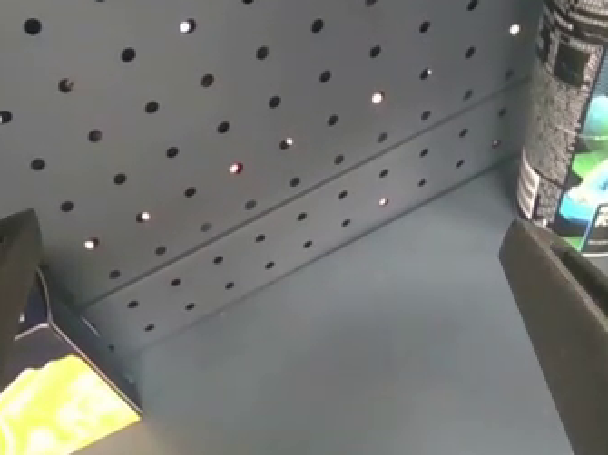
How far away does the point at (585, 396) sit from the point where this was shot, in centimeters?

Looks like 10.3 cm.

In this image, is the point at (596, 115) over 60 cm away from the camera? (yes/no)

No.

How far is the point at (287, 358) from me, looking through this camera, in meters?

The point at (287, 358) sits about 0.311 m away.

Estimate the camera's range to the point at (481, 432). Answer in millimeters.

The camera is 278 mm from the point at (481, 432).

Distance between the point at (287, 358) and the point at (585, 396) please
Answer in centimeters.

About 22.0 cm apart.

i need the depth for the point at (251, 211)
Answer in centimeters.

Looks like 29.9 cm.

